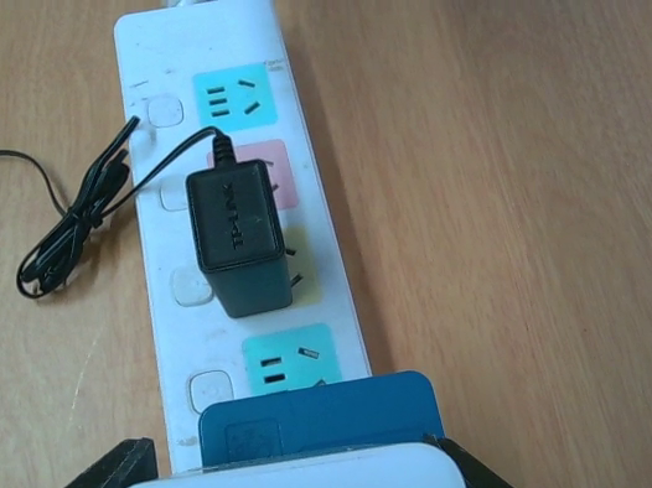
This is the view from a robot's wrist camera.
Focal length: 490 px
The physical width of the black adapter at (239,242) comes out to 25 mm.
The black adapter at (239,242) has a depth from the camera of 144 mm.
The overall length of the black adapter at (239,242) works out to 63 mm.
